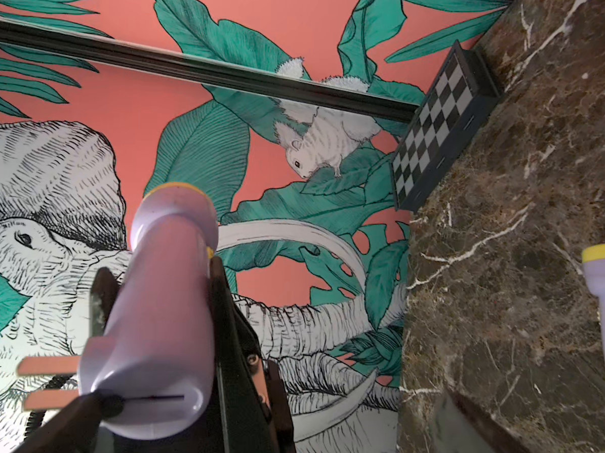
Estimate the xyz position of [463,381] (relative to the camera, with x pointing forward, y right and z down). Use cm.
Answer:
(46.3, 20.0, 18.2)

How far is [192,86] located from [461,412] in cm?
76.9

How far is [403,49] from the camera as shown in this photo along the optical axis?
625 mm

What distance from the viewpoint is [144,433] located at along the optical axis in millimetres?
95

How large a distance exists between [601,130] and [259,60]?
22.00 inches

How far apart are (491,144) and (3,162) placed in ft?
2.813

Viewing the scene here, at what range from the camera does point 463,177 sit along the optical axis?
21.01 inches

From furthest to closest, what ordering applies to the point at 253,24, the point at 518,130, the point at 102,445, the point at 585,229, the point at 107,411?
the point at 253,24
the point at 518,130
the point at 585,229
the point at 102,445
the point at 107,411

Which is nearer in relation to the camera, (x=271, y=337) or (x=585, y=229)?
(x=585, y=229)

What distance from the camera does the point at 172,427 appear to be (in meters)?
0.097

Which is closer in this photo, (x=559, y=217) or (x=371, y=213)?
(x=559, y=217)

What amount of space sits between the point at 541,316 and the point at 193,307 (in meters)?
0.378

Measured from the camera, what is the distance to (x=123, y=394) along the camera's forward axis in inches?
3.55

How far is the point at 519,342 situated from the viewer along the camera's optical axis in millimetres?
389

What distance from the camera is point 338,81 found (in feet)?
2.367

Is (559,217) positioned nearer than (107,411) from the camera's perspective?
No

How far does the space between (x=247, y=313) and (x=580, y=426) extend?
18.54 inches

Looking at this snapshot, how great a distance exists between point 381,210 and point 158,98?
528 millimetres

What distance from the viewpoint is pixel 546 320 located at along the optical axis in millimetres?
364

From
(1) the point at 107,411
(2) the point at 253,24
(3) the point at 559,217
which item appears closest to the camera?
(1) the point at 107,411

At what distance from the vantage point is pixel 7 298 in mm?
569

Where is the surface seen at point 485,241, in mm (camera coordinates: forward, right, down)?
(466, 230, 17)

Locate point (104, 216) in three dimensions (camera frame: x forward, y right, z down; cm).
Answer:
(63.0, -39.3, -1.8)
